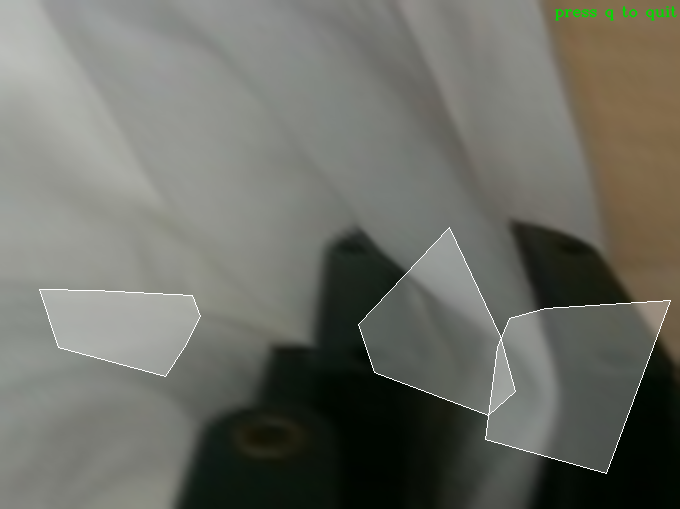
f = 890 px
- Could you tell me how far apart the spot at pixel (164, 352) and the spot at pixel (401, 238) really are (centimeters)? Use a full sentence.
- The spot at pixel (401, 238) lies at a distance from the spot at pixel (164, 352) of about 5.5 centimetres.
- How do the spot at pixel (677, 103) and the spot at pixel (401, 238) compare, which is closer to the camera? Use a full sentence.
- In the depth comparison of the spot at pixel (677, 103) and the spot at pixel (401, 238), the closer one is the spot at pixel (401, 238).
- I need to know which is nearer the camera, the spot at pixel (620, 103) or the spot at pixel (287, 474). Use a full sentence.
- Between the spot at pixel (620, 103) and the spot at pixel (287, 474), the lens is nearest to the spot at pixel (287, 474).
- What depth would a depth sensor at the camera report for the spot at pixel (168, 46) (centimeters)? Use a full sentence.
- Looking through the camera, the spot at pixel (168, 46) is about 16.5 centimetres away.
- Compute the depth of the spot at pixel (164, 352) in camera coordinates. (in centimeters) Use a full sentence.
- The spot at pixel (164, 352) lies at roughly 15.2 centimetres from the camera.
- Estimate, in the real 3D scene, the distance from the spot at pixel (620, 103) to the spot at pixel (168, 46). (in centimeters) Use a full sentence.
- As the crow flies, the spot at pixel (620, 103) to the spot at pixel (168, 46) is 8.6 centimetres.
